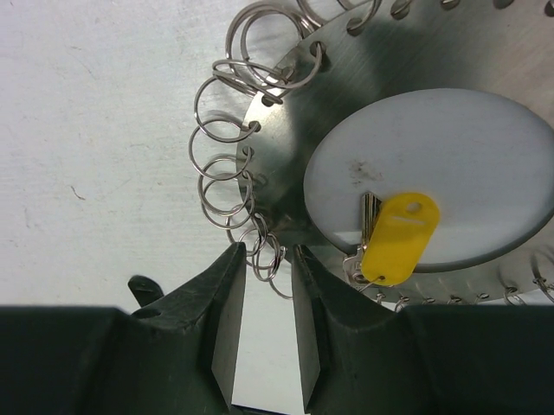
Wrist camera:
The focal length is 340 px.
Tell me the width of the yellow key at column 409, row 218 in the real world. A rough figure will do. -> 0.02 meters
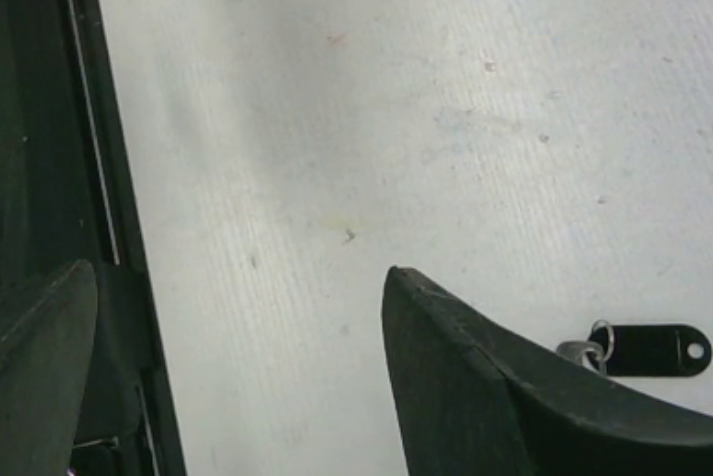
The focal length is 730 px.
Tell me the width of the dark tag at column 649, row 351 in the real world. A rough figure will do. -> 0.02 meters
